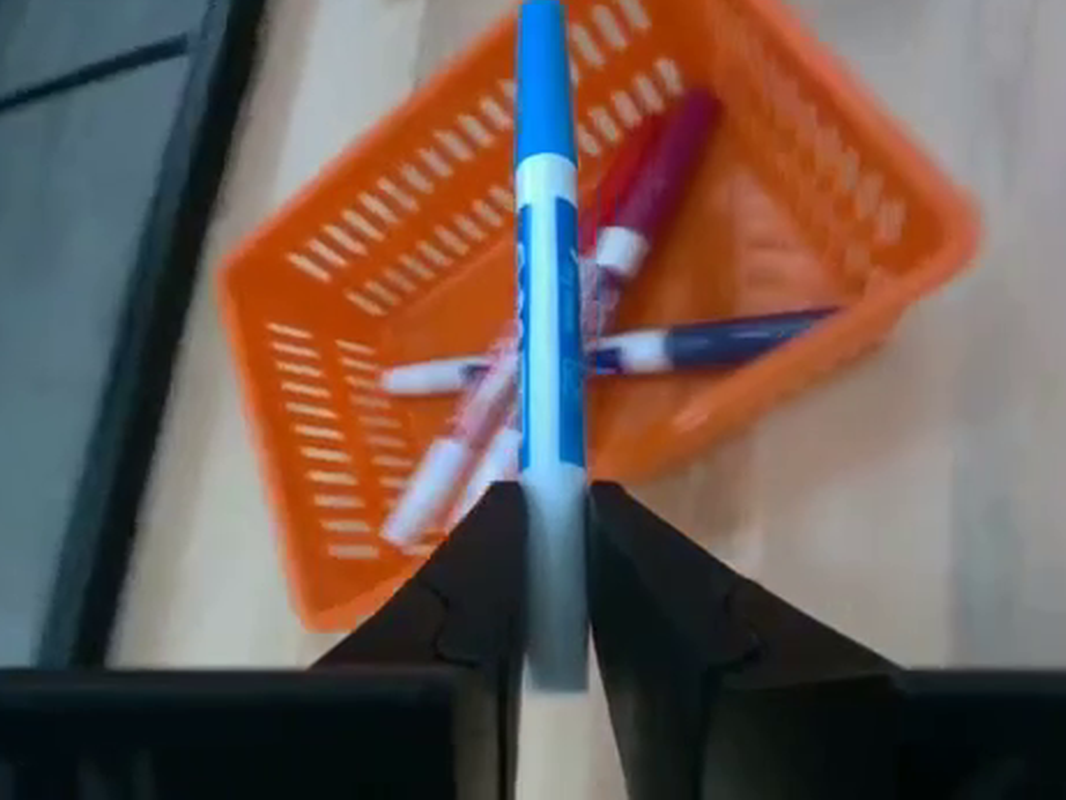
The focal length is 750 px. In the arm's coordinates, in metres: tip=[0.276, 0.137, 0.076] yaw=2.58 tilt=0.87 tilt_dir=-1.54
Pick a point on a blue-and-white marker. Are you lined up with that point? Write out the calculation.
Blue-and-white marker: pixel (544, 271)
Going straight down, the gripper lands at: (734, 571)
Error right in the image ≈ 0.003 m
Error up in the image ≈ 0.036 m
Image right, in the arm's axes = (cos(yaw), sin(yaw)) = (cos(2.58), sin(2.58)) = (-0.846, 0.533)
Image up, in the arm's axes = (-sin(yaw), cos(yaw)) = (-0.533, -0.846)
Move = error right × image right + error up × image up = 0.003 × (-0.846, 0.533) + 0.036 × (-0.533, -0.846) = (-0.022, -0.029) m
New position = tip + move = (0.276, 0.137) + (-0.022, -0.029) = (0.254, 0.108) m
Length of the move = √((-0.022)² + (-0.029)²) = 0.036 m
Lined up (within 0.02 m)? 0.036 ≥ 0.02, so no
